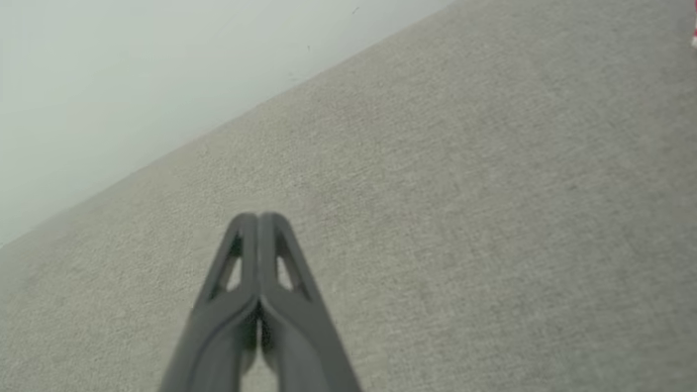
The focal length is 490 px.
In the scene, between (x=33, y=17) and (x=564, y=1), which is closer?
(x=564, y=1)

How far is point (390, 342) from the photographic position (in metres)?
0.22

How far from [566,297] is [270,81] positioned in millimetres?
520

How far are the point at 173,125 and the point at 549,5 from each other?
0.51 meters

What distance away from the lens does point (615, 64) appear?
28.3 centimetres

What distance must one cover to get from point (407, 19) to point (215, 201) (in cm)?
37.2

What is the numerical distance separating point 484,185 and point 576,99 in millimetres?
70

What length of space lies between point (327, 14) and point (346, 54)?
0.06 m

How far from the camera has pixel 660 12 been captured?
29.9 centimetres

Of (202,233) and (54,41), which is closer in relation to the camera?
(202,233)

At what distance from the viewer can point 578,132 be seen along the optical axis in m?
0.26

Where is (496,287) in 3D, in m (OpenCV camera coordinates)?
(0.061, 0.039, 0.220)

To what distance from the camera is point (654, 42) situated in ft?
0.93

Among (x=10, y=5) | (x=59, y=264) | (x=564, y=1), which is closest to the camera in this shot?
(x=564, y=1)

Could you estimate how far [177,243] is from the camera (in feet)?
1.15

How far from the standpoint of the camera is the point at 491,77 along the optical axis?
1.057 feet

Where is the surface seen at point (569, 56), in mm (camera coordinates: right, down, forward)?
(125, -80, 304)

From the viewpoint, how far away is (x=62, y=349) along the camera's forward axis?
0.32 metres

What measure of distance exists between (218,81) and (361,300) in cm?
48.7

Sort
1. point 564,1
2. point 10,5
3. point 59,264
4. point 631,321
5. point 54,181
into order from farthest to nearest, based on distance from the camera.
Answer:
point 54,181
point 10,5
point 59,264
point 564,1
point 631,321

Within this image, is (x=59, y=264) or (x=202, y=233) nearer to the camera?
(x=202, y=233)

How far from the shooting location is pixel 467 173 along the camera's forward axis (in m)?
0.27

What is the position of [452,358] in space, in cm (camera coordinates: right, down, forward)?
(4.1, 6.6, 20.6)
